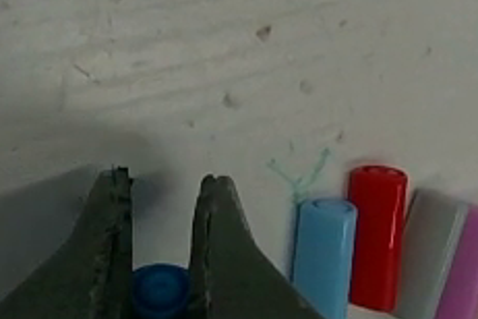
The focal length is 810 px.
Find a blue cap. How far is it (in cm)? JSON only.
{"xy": [327, 222], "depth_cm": 17.1}
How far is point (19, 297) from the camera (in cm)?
8.8
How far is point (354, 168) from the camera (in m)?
0.18
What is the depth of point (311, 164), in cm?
17.6
